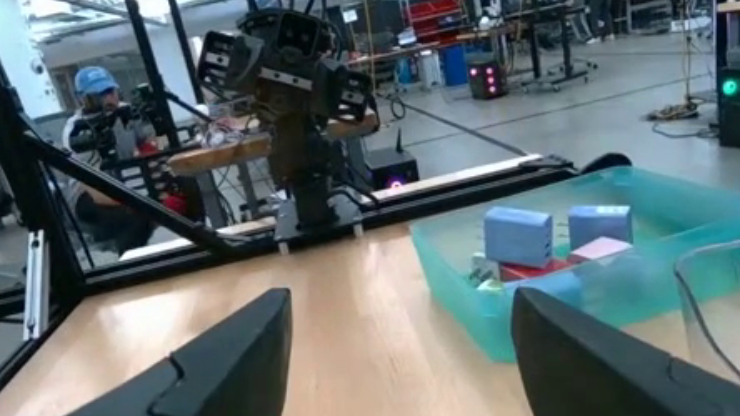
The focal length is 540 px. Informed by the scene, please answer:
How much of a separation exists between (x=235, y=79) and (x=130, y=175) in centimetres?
162.3

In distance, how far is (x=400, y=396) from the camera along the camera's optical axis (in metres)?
0.393

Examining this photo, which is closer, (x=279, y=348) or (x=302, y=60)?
(x=279, y=348)

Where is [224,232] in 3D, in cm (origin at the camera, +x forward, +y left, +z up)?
(88.6, 24.1, -4.0)

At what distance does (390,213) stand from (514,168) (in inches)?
8.31

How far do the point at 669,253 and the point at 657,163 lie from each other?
3162 mm

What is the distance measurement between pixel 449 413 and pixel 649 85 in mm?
5292

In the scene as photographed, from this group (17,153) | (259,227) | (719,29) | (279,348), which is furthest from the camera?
(719,29)

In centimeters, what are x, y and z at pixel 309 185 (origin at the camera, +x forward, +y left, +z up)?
(74.2, 8.4, 3.1)

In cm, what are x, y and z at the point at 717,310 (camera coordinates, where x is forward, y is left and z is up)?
(41.4, -26.5, -7.8)

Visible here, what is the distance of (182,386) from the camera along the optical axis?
6.4 centimetres

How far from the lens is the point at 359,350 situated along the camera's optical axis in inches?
18.31

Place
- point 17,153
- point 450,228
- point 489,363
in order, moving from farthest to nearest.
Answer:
point 17,153, point 450,228, point 489,363

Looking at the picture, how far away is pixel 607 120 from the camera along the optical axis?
4.278 meters

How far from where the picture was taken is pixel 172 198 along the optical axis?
81.13 inches

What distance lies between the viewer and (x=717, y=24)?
3462 millimetres

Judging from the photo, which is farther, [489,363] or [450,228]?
[450,228]

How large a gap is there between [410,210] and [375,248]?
0.356ft

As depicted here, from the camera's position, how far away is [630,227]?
1.709ft

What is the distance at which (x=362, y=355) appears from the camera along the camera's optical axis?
45.8 cm

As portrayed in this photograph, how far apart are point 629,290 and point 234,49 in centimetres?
43.9

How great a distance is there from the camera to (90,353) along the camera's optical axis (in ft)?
1.865

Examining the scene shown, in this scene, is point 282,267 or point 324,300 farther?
point 282,267
